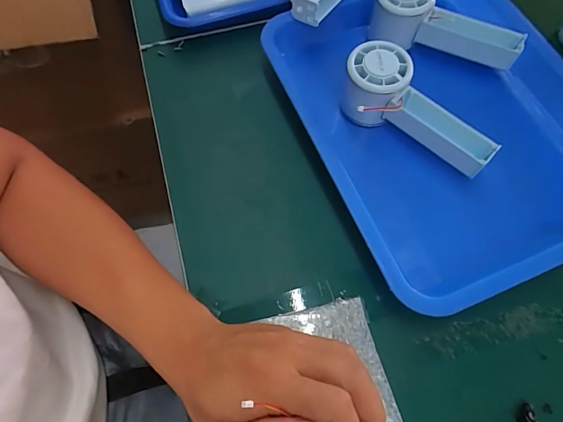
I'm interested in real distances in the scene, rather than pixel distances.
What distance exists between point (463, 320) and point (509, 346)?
0.128ft

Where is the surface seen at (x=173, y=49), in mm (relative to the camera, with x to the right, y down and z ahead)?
(-119, -179, 433)

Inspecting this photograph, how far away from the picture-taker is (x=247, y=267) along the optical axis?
33.9 cm

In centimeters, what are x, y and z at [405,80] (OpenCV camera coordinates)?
(10.7, -11.3, 34.1)

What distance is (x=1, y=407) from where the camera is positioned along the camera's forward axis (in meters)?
0.271

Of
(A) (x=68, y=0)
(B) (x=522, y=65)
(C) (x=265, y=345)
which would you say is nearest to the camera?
(C) (x=265, y=345)

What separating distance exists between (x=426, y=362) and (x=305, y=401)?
0.139 m

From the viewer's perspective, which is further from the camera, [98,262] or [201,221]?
[201,221]

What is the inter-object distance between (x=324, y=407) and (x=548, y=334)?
216 mm

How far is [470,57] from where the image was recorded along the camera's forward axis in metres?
0.403

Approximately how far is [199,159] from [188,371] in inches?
8.27

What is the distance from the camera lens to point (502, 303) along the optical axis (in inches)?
12.74

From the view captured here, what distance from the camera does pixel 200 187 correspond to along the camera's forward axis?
14.75 inches

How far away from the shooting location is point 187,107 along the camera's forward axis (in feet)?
1.369

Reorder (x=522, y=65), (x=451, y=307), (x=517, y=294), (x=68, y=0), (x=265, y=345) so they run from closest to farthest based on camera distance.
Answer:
(x=265, y=345) < (x=451, y=307) < (x=517, y=294) < (x=522, y=65) < (x=68, y=0)

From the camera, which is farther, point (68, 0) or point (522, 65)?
point (68, 0)

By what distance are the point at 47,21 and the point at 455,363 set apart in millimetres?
543

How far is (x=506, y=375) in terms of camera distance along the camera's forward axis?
304mm

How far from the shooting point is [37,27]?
446 millimetres

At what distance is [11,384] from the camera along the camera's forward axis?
0.280 metres

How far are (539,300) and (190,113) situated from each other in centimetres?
36.8

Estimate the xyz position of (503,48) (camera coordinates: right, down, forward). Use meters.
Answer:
(0.217, -0.159, 0.384)

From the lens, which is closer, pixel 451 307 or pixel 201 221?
pixel 451 307
